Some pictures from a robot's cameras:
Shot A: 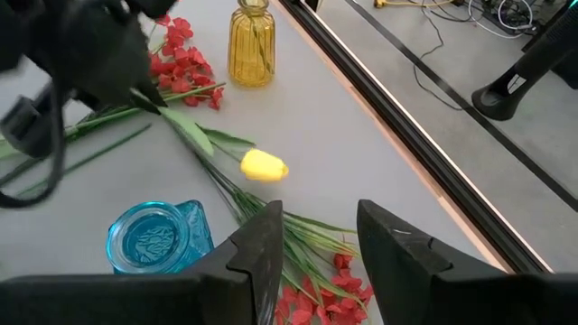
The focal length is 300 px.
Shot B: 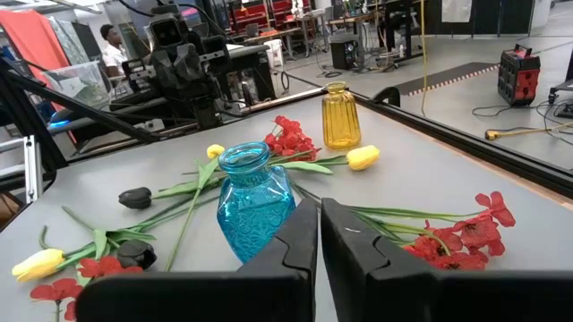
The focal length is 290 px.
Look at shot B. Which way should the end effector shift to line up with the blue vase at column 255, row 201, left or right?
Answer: The answer is left.
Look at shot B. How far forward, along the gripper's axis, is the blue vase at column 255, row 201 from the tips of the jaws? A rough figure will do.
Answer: 12 centimetres or so.
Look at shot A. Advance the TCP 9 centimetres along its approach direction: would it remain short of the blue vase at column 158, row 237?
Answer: no
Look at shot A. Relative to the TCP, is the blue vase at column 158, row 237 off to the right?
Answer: no
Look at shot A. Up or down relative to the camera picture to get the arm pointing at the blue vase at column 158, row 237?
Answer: It's down.
